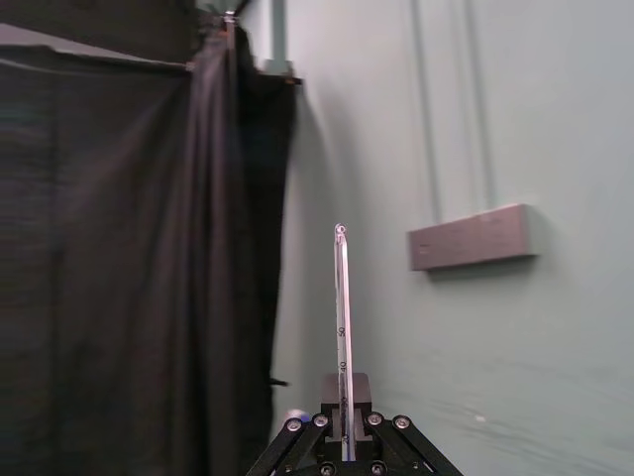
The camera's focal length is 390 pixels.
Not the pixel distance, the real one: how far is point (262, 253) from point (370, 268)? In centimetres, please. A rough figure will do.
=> 38cm
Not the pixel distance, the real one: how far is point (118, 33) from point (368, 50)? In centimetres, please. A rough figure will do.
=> 226cm
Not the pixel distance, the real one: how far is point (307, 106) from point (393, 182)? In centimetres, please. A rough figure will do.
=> 53cm
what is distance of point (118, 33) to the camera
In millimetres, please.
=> 2542mm
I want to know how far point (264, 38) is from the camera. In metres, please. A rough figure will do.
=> 1.54m
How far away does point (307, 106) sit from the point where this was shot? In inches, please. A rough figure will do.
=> 52in
